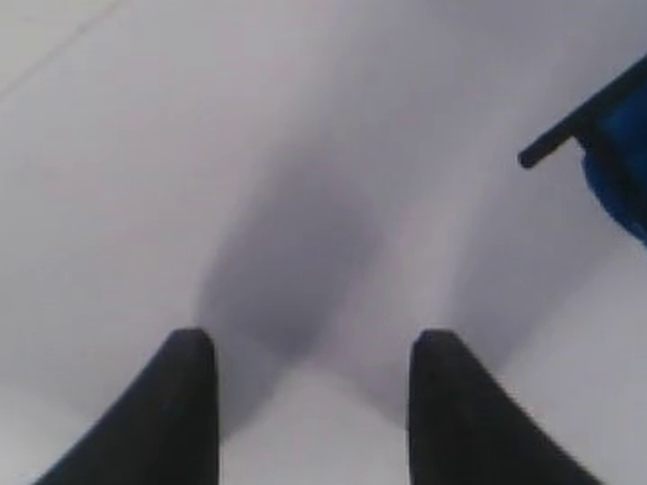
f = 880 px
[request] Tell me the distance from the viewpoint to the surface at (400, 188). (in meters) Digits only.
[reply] 0.118
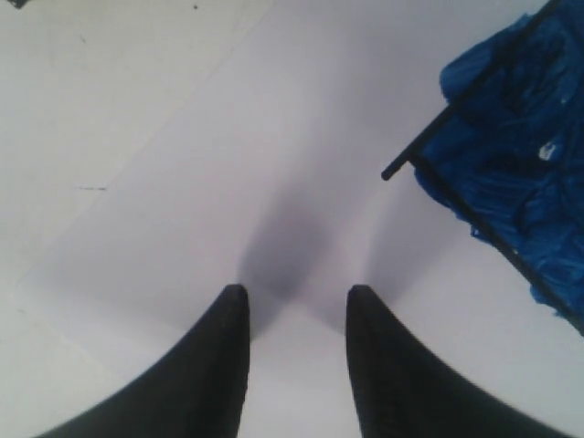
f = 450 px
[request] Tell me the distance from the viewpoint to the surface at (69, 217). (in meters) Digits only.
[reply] 0.113
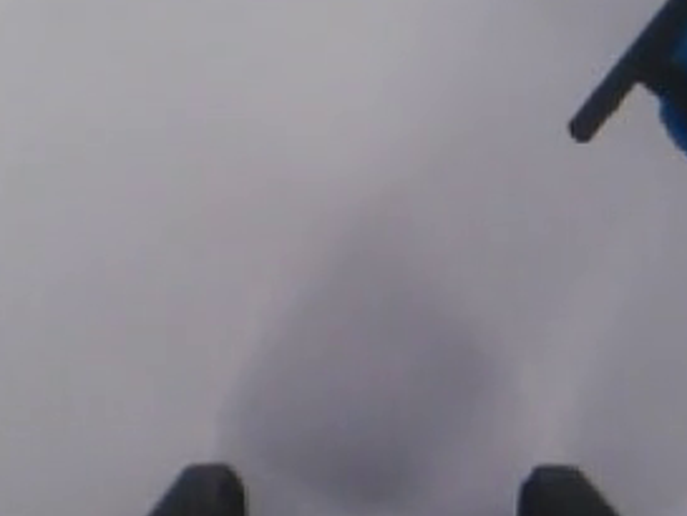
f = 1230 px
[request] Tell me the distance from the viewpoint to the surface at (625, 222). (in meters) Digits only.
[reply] 0.118
